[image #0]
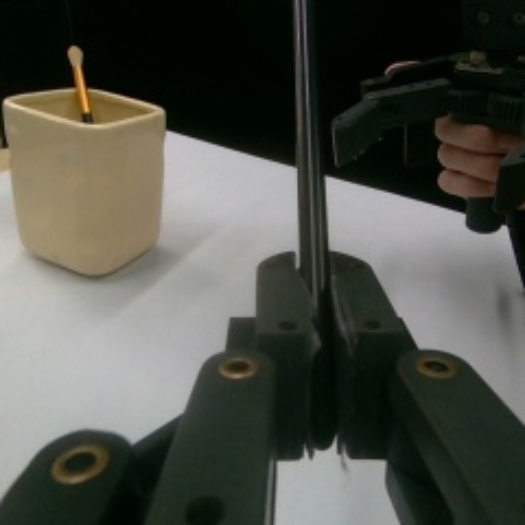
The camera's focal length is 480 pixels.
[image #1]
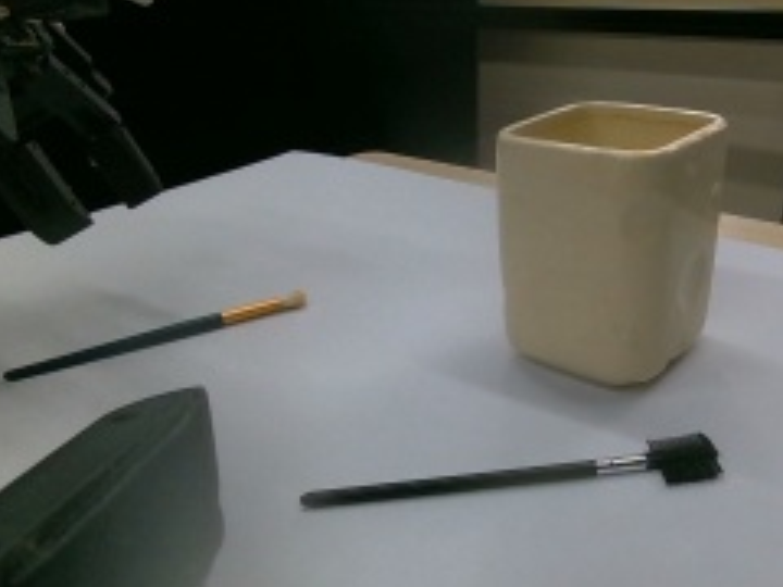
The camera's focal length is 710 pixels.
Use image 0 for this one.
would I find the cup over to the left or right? left
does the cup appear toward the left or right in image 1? right
